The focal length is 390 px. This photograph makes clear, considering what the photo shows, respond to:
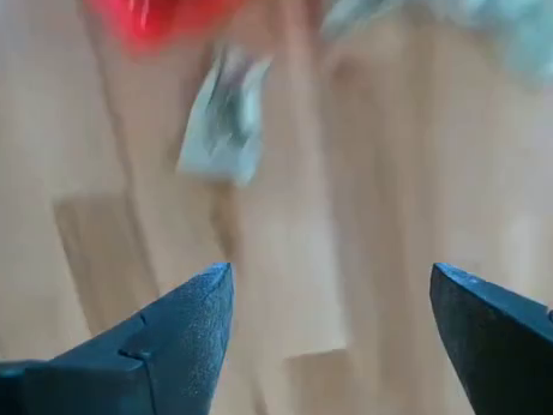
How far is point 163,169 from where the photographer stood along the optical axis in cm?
19.0

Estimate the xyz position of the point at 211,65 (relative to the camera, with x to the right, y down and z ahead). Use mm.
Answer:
(-29, -64, 179)

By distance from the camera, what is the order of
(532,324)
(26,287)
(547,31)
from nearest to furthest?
(532,324), (547,31), (26,287)

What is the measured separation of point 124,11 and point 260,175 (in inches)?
3.38

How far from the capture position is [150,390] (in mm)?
62

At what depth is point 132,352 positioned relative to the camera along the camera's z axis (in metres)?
0.062

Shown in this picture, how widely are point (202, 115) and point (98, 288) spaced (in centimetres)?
10.3

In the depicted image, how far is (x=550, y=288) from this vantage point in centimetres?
19.4

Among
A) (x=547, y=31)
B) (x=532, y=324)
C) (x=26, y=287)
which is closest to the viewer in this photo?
(x=532, y=324)

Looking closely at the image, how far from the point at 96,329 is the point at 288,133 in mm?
143

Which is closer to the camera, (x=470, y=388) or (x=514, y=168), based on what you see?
(x=470, y=388)

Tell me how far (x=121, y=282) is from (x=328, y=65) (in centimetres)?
14.7

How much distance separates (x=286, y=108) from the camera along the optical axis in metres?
0.181

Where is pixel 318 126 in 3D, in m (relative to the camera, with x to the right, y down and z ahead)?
(0.020, -0.038, 0.182)

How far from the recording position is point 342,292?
199mm

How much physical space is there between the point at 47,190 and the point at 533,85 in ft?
0.773

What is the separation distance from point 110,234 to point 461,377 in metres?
0.168

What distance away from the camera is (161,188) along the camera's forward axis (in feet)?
0.629

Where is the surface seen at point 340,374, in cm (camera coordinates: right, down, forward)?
(3.5, 9.1, 20.9)

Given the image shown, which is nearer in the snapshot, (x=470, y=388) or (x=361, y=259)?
(x=470, y=388)

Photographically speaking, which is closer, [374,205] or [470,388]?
[470,388]

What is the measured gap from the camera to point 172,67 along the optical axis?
18.0cm

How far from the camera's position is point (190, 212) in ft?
0.635
